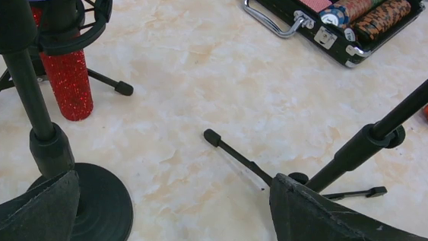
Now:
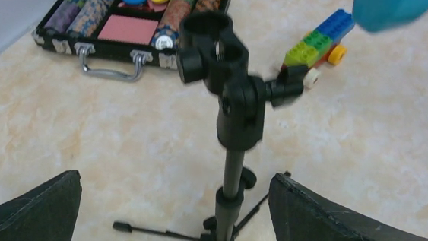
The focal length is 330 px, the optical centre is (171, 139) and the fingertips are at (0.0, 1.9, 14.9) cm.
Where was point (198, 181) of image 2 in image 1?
[295, 146]
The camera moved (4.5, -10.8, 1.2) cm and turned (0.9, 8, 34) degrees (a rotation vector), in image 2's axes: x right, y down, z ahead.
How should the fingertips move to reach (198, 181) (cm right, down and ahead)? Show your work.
In image 1: (295, 146)
Lens distortion: small
Corrected for the turn = (295, 146) rotated by (-0.9, -8, -34) degrees = (232, 96)
Shift in y = 96 − 181 = -85 px
Pixels from centre = 96 − 139 = -43 px
Depth = (focal length × move down − pixels from centre × move ahead) / shift = (330 × (-10.8) − (-43) × 1.2) / (-85) = (-3564 − (-51.6)) / (-85) = -3512.4 / (-85) = 41.3 cm
Right of the camera = (x − centre x) × depth / focal length = (198 − 171) × 41.3 / 330 = 3.4 cm
Down from the camera = (y − centre y) × depth / focal length = (181 − 139) × 41.3 / 330 = 5.3 cm
From the fingertips = (right, down, depth) − fingertips = (3.4, 5.3, 41.3) − (0.0, 1.9, 14.9) = (3.4, 3.4, 26.4) cm
Would closing now pinch that exact spot? no
